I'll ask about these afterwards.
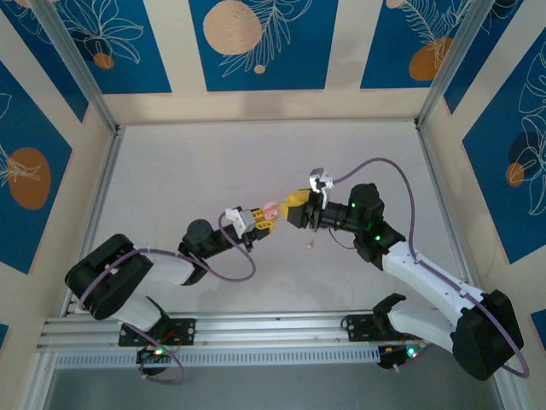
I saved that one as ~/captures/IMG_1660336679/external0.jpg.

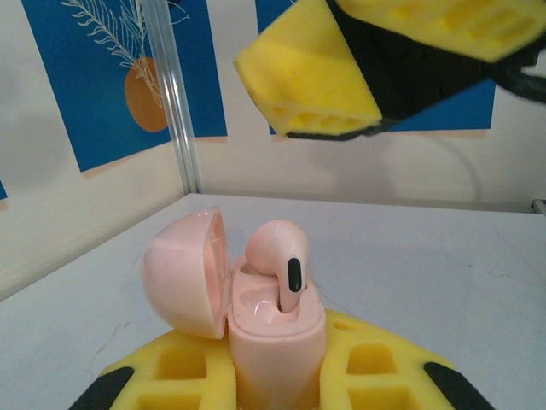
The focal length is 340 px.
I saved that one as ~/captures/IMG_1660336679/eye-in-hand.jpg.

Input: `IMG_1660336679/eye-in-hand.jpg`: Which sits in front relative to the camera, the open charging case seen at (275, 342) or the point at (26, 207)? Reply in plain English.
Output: Closer: the open charging case seen at (275, 342)
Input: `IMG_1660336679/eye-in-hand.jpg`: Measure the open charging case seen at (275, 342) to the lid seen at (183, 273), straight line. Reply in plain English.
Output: Around 0.023 m, point to point.
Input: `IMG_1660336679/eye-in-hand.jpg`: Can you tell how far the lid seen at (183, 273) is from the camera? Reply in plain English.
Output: About 0.070 m.
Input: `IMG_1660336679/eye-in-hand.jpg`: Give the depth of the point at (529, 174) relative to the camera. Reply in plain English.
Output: It's about 0.566 m away.
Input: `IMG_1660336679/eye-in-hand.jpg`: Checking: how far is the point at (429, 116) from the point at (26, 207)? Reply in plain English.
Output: About 0.694 m, straight-line.
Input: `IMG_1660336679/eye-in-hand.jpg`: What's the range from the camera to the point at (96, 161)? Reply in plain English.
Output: The point at (96, 161) sits about 0.635 m away.
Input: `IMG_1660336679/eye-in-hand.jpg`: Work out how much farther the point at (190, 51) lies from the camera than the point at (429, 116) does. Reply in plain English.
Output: Depth difference is 0.153 m.
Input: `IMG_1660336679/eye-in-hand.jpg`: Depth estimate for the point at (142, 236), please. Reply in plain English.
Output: Estimated at 0.622 m.
